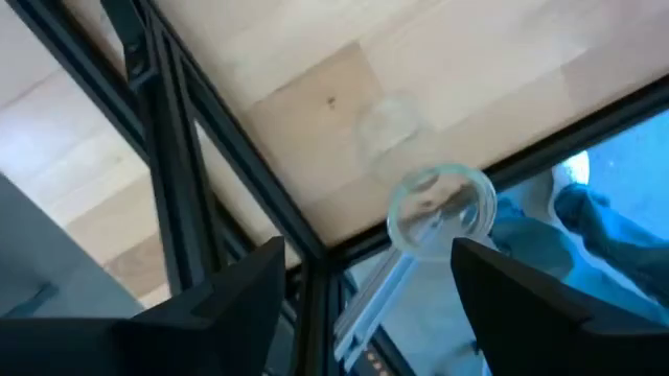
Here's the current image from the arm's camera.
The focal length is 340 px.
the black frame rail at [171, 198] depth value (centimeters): 15.3
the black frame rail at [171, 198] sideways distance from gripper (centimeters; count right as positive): -8.6
